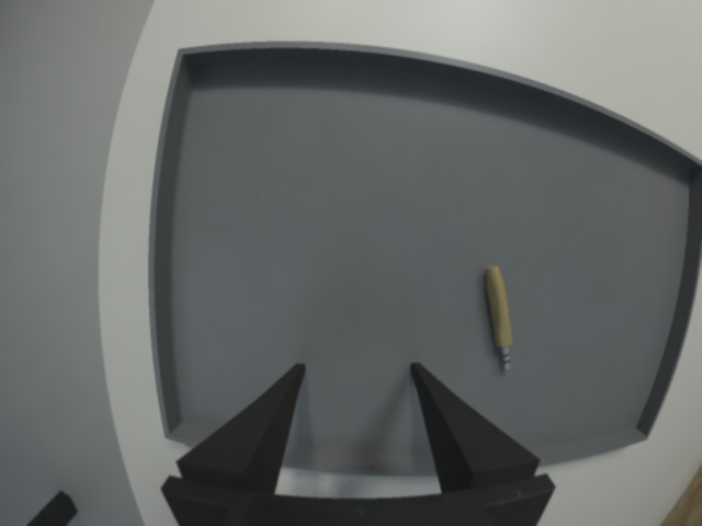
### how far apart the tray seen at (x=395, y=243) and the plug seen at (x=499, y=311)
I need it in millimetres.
53 mm

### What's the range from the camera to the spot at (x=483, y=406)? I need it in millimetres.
140 mm

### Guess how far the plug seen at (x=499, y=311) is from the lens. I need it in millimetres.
126 mm

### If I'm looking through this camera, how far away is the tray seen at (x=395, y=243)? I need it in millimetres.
131 mm

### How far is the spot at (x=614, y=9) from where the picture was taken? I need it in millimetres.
112 mm

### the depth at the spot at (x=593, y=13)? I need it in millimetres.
114 mm

